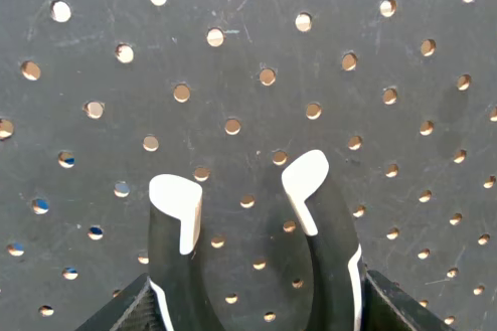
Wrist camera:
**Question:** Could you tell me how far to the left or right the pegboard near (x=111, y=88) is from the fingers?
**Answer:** left by 4.2 cm

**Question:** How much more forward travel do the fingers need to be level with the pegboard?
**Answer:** 2.1 cm

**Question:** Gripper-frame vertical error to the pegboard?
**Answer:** up by 5.5 cm

